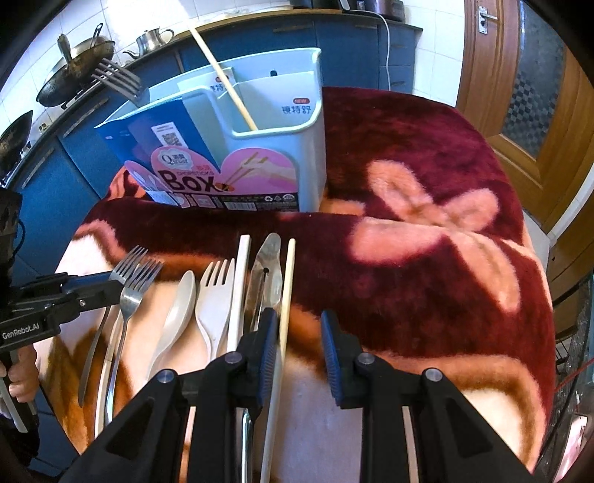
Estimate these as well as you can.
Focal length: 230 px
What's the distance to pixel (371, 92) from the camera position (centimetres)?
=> 30.4
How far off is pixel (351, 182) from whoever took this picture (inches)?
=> 7.8
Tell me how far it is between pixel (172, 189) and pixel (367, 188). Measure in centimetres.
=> 17.3
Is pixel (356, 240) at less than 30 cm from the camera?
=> Yes
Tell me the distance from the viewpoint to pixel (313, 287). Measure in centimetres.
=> 13.4
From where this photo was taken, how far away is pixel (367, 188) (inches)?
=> 7.6
